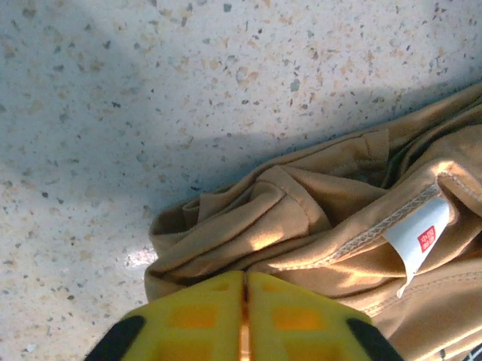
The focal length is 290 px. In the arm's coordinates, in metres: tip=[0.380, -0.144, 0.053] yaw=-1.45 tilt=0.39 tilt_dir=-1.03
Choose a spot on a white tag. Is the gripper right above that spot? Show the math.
White tag: pixel (418, 241)
Where the gripper would land: (235, 269)
Offset right in the picture ~ 0.061 m
Offset up in the picture ~ 0.009 m
Picture right, in the arm's axes = (cos(yaw), sin(yaw)) = (cos(-1.45), sin(-1.45)) = (0.121, -0.993)
Picture up, in the arm's axes = (-sin(yaw), cos(yaw)) = (0.993, 0.121)
Move = offset right * picture right + offset up * picture up = 0.061 * (0.121, -0.993) + 0.009 * (0.993, 0.121) = (0.016, -0.059) m
New position = tip + move = (0.380, -0.144) + (0.016, -0.059) = (0.396, -0.203) m
Distance to move = sqrt(0.016**2 + (-0.059)**2) = 0.061 m
Lined up (within 0.02 m)? 0.061 >= 0.02, so no
